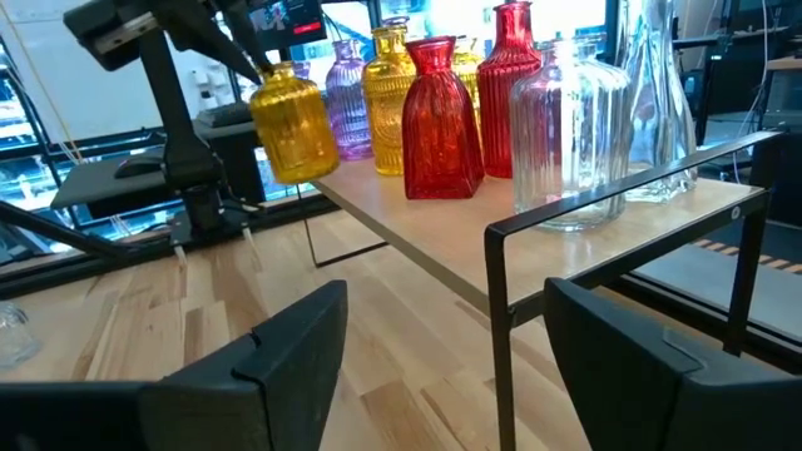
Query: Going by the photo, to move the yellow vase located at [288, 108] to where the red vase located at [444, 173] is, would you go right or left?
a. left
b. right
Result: b. right
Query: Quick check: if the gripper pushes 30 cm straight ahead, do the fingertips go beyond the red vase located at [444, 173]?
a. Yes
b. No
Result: a. Yes
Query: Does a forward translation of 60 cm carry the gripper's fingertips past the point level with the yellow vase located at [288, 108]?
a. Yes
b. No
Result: a. Yes
